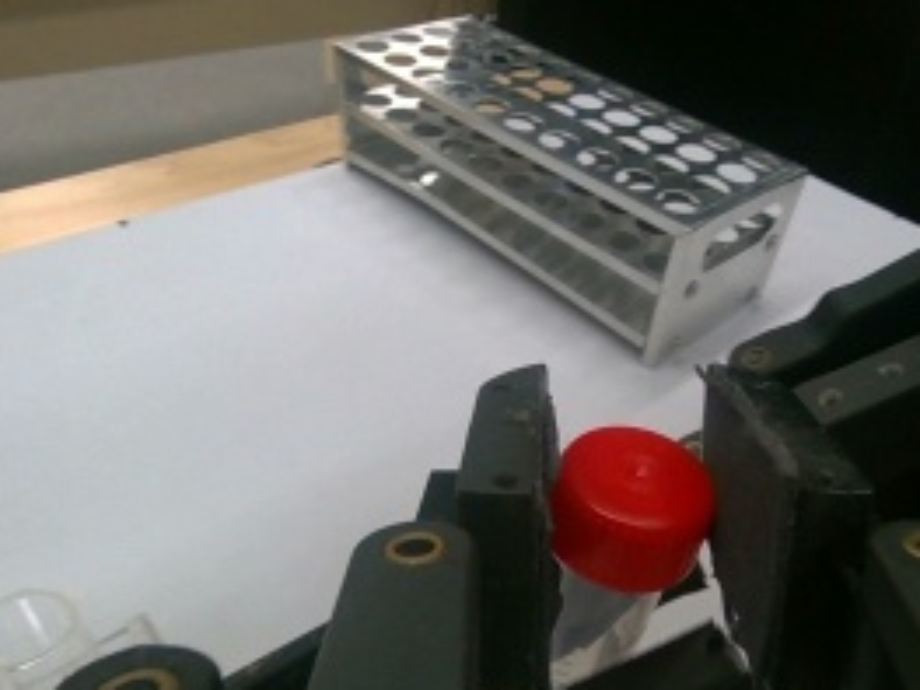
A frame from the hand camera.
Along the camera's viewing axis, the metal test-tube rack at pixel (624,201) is 324 millimetres out.
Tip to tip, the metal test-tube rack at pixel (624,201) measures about 258 millimetres.
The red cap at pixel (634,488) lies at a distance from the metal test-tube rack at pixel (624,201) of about 249 millimetres.
